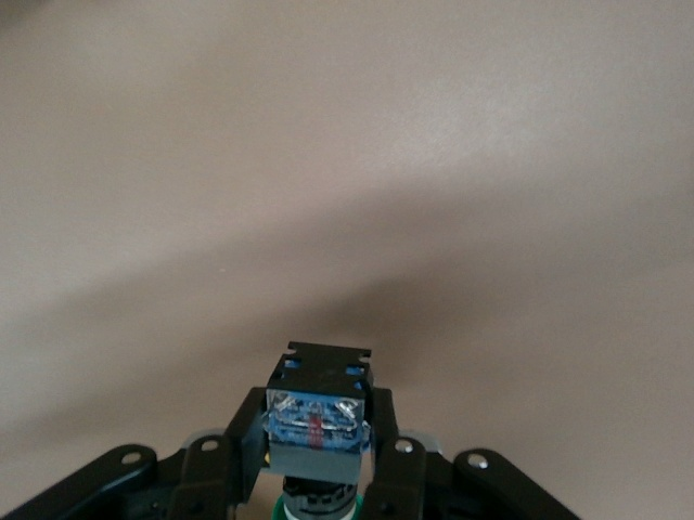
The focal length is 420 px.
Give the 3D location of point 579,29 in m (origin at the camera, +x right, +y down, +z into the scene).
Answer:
(0.146, -0.147, 0.263)

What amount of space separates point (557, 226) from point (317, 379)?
0.722 feet

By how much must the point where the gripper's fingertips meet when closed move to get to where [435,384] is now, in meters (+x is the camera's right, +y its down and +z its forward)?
(0.078, 0.036, 0.163)

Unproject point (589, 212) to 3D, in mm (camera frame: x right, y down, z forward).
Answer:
(163, -33, 283)

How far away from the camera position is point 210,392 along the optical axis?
0.361 metres

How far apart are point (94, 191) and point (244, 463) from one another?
0.305m

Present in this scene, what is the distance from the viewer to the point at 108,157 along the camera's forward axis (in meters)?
0.334

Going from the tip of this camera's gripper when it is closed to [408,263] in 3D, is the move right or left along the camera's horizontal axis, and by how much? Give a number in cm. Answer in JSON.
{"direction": "right", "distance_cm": 5.4}

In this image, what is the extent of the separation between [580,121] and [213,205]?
0.269 m

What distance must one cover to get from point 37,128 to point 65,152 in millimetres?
30

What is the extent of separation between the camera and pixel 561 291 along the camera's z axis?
29.7 cm

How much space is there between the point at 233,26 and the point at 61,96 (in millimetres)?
154

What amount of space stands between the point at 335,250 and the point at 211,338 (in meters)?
0.131

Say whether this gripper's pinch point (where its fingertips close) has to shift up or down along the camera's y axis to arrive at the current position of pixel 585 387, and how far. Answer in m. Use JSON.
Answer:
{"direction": "down", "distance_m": 0.033}

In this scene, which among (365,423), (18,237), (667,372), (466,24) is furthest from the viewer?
(18,237)

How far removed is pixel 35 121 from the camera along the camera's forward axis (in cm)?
33.8

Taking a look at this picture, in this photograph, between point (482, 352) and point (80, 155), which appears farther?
point (80, 155)

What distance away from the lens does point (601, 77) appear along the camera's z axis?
0.266 m

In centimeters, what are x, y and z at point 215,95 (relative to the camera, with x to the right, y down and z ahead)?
(-10.0, -12.4, 31.1)

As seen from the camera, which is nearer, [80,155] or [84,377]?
[80,155]

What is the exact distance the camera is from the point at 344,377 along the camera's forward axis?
149mm

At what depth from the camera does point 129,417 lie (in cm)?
38.0

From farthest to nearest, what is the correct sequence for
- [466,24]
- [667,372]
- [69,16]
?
1. [69,16]
2. [667,372]
3. [466,24]

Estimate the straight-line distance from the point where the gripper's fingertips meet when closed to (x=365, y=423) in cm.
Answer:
2.5

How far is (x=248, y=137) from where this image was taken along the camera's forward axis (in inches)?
12.31

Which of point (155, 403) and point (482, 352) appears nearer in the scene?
point (482, 352)

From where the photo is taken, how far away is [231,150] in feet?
1.040
